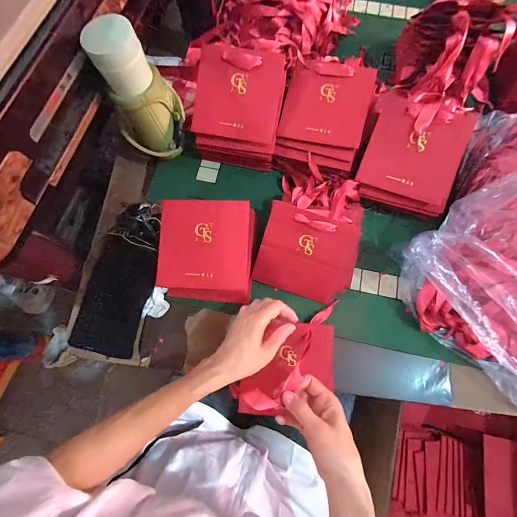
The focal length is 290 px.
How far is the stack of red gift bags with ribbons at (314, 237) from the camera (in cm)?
47.9
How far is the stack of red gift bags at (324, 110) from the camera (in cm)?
51.1
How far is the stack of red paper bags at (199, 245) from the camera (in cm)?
46.6
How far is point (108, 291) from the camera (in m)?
0.450
